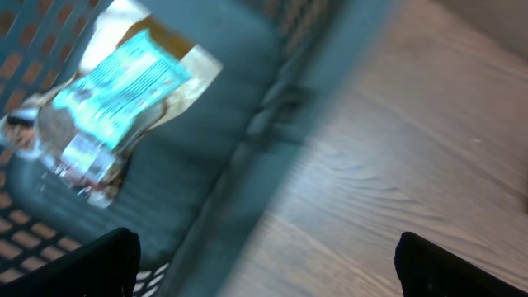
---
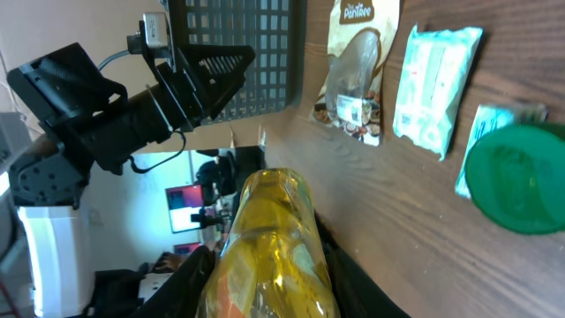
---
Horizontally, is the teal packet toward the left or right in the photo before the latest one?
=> left
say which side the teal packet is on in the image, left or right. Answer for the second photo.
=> right
